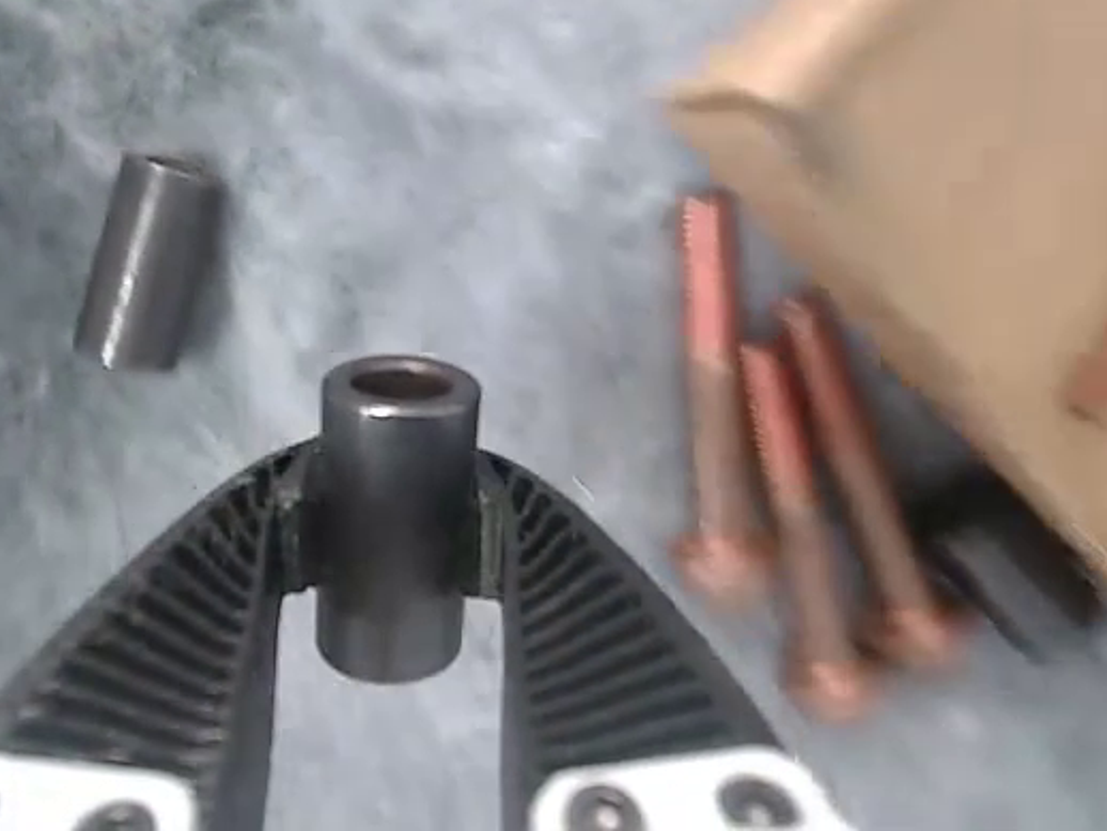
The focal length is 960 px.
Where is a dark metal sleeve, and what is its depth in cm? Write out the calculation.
Pixel: (398, 426)
Endpoints: (378, 680), (399, 358)
Size in pixels = √((399 - 378)² + (680 - 358)²) = 323 px
Real size ≈ 3.9 cm
Depth = focal length × real size / size in pixels = 960 × 3.9 / 323 = 11.6 cm
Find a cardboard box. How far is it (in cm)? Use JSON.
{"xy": [949, 169], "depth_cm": 17.2}
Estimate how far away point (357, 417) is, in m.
0.109
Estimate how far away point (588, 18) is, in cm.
16.8
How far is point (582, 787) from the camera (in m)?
0.076
